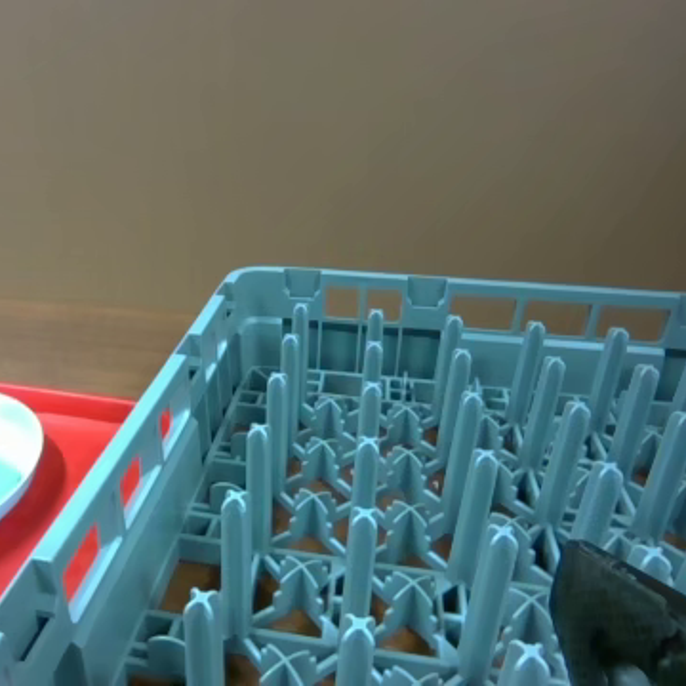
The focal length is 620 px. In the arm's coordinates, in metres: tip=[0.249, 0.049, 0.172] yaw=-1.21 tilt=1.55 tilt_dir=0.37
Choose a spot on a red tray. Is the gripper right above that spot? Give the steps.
Red tray: at (80, 418)
Spot straight below the gripper: below the image
Gap right in the image ~ -0.135 m
Gap up in the image ~ 0.327 m
Image right, in the arm's axes = (cos(yaw), sin(yaw)) = (cos(-1.21), sin(-1.21)) = (0.353, -0.936)
Image up, in the arm's axes = (-sin(yaw), cos(yaw)) = (0.936, 0.353)
Move = gap right * image right + gap up * image up = -0.135 * (0.353, -0.936) + 0.327 * (0.936, 0.353) = (0.258, 0.242) m
Goal = tip + move = (0.249, 0.049) + (0.258, 0.242) = (0.507, 0.291) m
Length of the move = sqrt(0.258**2 + 0.242**2) = 0.354 m
Lined up (within 0.02 m)? 0.354 >= 0.02, so no
